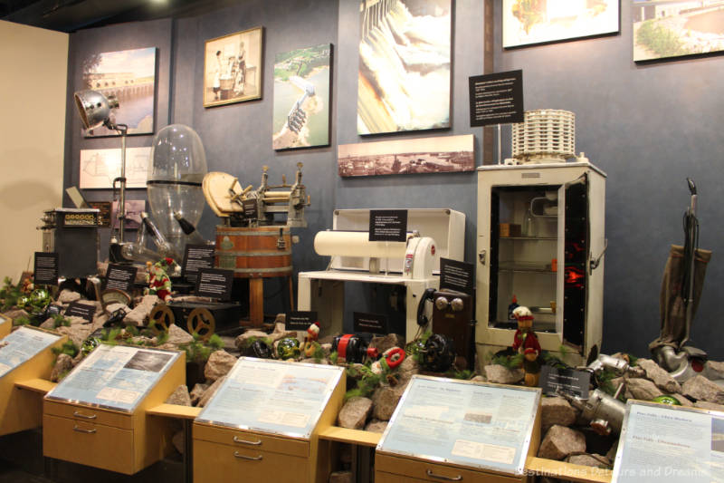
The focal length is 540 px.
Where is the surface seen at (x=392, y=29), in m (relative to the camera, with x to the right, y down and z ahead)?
(0.28, -1.93, 4.88)

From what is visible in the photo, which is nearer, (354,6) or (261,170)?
(354,6)

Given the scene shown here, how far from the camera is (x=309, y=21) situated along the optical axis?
573 centimetres

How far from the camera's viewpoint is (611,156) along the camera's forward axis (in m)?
4.24

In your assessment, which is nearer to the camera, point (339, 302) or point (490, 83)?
point (490, 83)

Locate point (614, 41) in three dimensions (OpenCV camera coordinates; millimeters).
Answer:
(1994, -1576, 4230)

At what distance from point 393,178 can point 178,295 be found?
2.21m

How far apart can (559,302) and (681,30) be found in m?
2.47

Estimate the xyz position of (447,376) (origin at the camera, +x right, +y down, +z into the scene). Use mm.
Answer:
(433, 683, 2719)

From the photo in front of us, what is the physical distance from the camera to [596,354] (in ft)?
11.4

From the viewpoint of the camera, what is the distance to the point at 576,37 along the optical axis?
4336 mm

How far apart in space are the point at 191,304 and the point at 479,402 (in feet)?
8.24

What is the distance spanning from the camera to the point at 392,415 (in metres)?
2.27

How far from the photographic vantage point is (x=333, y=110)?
18.2 feet

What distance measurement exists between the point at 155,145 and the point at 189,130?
15.6 inches

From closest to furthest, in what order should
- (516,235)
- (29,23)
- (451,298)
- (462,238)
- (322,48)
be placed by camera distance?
(451,298)
(516,235)
(462,238)
(322,48)
(29,23)

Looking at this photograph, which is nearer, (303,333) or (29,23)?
(303,333)

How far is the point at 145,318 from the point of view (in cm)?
398

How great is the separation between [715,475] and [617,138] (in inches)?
123

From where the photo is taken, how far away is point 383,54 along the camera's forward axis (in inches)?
194

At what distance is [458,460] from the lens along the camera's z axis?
1.90m

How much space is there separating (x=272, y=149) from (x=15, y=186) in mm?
3628

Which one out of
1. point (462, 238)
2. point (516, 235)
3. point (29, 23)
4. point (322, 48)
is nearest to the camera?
point (516, 235)
